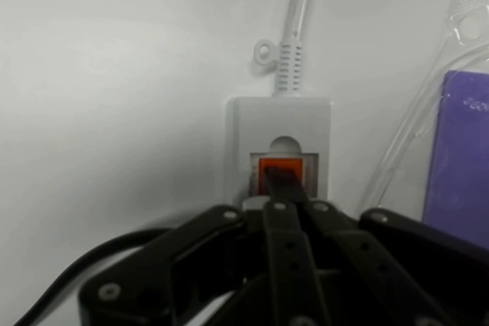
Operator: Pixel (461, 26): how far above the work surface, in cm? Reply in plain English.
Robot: Relative to the work surface, the height of pixel (461, 26) is 0.0 centimeters.
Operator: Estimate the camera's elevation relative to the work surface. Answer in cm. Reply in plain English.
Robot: The lens's height over the work surface is 20.3 centimeters.
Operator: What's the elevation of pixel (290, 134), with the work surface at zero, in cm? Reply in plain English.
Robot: Pixel (290, 134) is 2.5 centimeters above the work surface.
